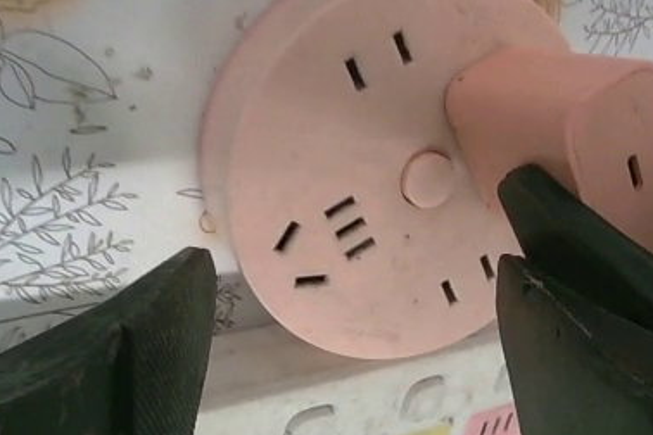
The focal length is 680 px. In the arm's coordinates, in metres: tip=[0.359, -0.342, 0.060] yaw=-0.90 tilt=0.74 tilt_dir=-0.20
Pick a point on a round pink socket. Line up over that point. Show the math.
Round pink socket: at (337, 170)
Spot straight below the gripper: (318, 237)
Offset right in the image ≈ 0.006 m
Offset up in the image ≈ 0.016 m
Image right, in the arm's axes = (cos(yaw), sin(yaw)) = (cos(-0.90), sin(-0.90)) = (0.622, -0.783)
Image up, in the arm's axes = (-sin(yaw), cos(yaw)) = (0.783, 0.622)
Move = offset right × image right + offset up × image up = 0.006 × (0.622, -0.783) + 0.016 × (0.783, 0.622) = (0.016, 0.005) m
New position = tip + move = (0.359, -0.342) + (0.016, 0.005) = (0.375, -0.337) m
Length of the move = √(0.016² + 0.005²) = 0.017 m
Lined up before moving (within 0.02 m)? 0.017 < 0.02, so yes
